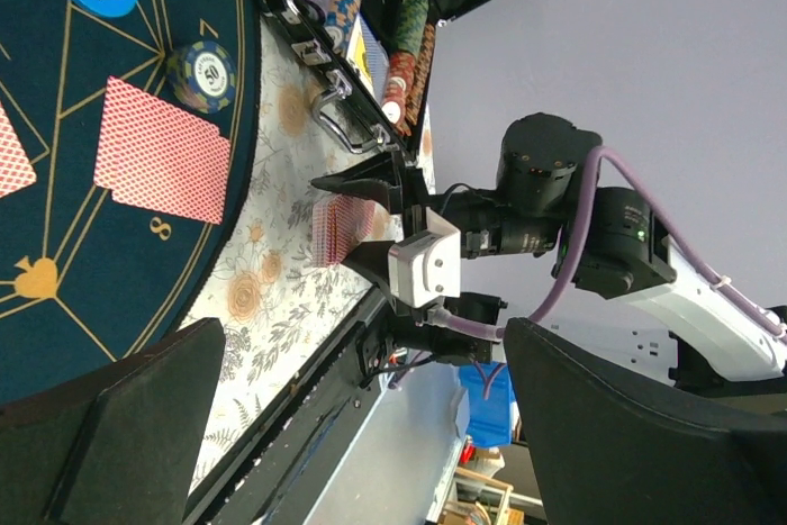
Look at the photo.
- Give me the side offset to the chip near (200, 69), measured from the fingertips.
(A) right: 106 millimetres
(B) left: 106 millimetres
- (B) left: 106 millimetres
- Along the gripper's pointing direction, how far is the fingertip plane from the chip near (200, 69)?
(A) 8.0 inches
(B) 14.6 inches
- (A) 8.0 inches
